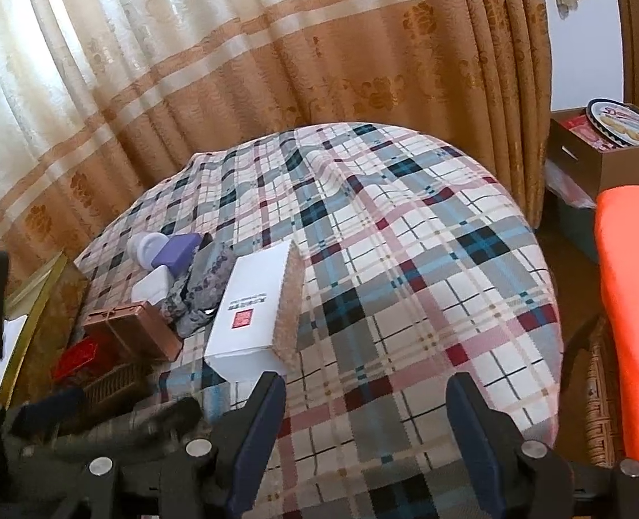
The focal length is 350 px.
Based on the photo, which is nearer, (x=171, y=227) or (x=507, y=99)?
(x=171, y=227)

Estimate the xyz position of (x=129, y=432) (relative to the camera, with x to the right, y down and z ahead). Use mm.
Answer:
(-81, 68, 116)

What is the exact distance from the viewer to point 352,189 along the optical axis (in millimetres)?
258

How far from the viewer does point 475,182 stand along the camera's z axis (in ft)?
0.698

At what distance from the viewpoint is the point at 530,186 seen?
2.490 ft

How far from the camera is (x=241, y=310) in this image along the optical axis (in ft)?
0.588

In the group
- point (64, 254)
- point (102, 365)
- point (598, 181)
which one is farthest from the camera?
point (598, 181)

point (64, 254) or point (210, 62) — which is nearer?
point (64, 254)

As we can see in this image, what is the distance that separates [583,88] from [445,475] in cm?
113.6

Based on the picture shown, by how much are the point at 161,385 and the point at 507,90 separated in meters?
0.779

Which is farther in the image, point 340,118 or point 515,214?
point 340,118

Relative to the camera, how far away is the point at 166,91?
546mm

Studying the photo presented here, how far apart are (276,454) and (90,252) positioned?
438 millimetres

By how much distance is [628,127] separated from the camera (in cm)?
60.4

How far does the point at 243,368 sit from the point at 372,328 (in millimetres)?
67

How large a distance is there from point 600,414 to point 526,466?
0.897 feet

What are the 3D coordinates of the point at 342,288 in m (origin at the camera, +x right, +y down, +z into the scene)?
(0.013, 0.016, 0.194)

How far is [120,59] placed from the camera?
1.644 ft

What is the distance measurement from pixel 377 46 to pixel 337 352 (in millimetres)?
653

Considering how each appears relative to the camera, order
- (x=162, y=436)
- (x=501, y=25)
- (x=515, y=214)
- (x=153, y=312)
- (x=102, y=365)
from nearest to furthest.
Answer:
(x=162, y=436) → (x=515, y=214) → (x=153, y=312) → (x=102, y=365) → (x=501, y=25)

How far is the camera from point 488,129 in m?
0.664

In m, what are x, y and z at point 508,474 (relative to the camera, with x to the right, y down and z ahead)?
(0.041, 0.048, 0.059)

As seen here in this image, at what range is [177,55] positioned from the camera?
1.684ft
